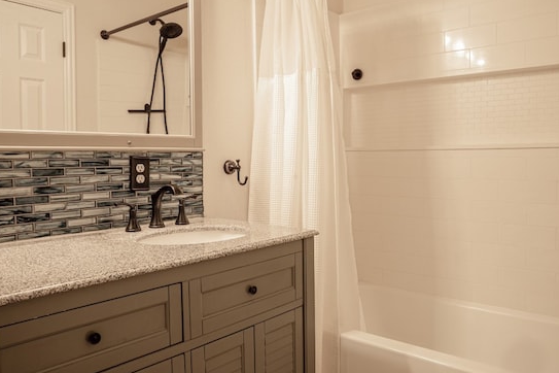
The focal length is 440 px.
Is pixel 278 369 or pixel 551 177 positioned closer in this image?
pixel 278 369

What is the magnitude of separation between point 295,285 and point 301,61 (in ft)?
3.20

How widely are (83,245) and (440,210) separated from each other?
187cm

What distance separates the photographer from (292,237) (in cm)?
149

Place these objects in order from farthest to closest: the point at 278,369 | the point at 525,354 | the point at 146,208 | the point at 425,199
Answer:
1. the point at 425,199
2. the point at 525,354
3. the point at 146,208
4. the point at 278,369

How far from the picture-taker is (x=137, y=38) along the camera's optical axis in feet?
5.54

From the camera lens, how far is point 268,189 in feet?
6.70

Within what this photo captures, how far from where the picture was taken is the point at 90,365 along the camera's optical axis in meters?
0.99

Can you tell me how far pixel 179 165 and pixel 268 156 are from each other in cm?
42

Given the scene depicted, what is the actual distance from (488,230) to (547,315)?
483mm

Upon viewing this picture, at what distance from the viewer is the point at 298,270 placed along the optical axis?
1.53 meters

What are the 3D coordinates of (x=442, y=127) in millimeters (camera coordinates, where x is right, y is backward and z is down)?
(918, -2462, -334)

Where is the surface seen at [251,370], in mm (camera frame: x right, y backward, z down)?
(-84, -1356, 560)

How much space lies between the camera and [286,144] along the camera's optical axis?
1939mm

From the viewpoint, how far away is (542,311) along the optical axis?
2.16 meters

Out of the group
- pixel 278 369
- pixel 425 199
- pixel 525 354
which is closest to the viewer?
pixel 278 369

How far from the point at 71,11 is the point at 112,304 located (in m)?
1.03

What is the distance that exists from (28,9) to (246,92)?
0.97 metres

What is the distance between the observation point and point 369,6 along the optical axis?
9.00 feet

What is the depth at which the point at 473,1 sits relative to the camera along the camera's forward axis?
7.50ft

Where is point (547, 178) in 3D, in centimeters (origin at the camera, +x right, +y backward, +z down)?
(130, -212, -4)

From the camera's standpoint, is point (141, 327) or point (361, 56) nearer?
point (141, 327)

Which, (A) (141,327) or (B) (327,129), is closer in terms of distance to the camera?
(A) (141,327)
